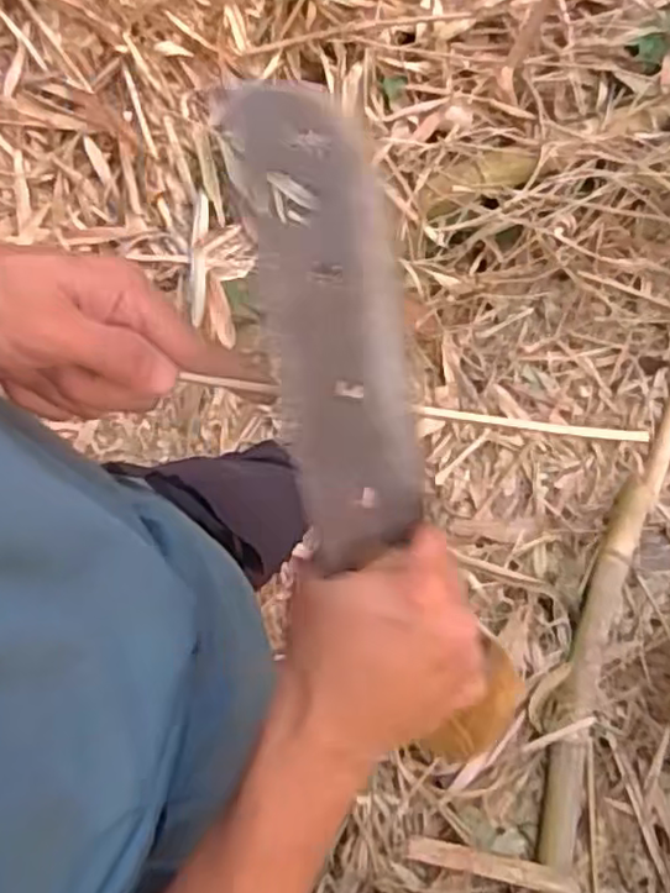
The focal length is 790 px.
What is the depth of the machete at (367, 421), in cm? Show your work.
Opposite edges: (268, 80), (456, 762)
Actual size ≈ 33.5 cm
Size in pixels = sqrt((456 - 268)^2 + (762 - 80)^2) = 707 px
Distance = focal length * actual size / size in pixels = 790 * 33.5 / 707 = 37.4 cm
